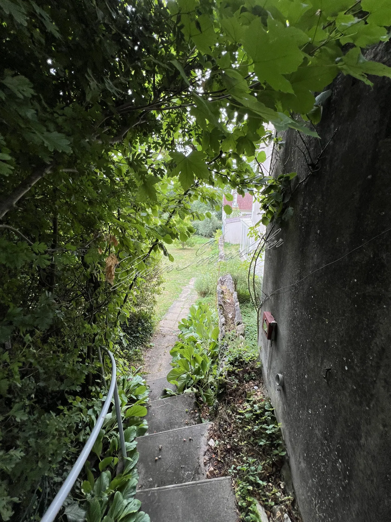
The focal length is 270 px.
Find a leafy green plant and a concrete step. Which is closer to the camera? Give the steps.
Leafy green plant: pixel (196, 353), depth: about 392.8 cm
Concrete step: pixel (172, 456), depth: about 279.0 cm
Compare the depths: 279.0 < 392.8
Answer: concrete step
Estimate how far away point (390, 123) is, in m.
1.526
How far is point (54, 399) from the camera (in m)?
2.191
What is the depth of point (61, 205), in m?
1.856
